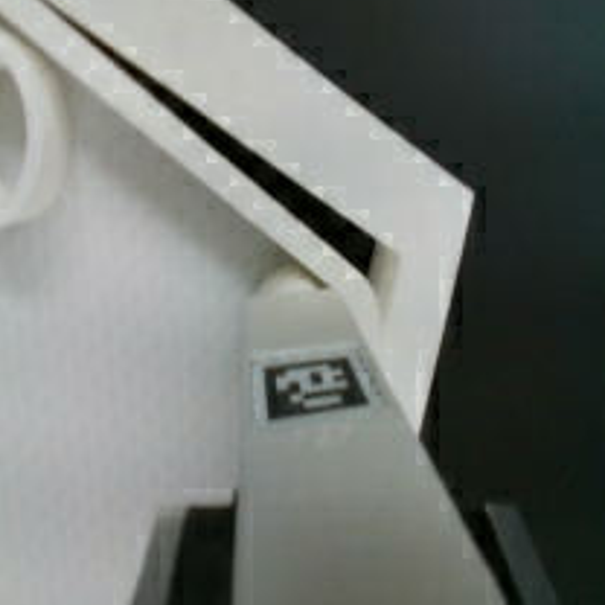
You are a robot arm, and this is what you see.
lens-to-point at (382, 45) distance (cm) ... 17.4
lens-to-point at (548, 504) distance (cm) ... 20.4
lens-to-point at (239, 254) distance (cm) ... 17.2
lens-to-point at (394, 155) distance (cm) ... 15.2
lens-to-point at (85, 292) distance (cm) ... 16.6
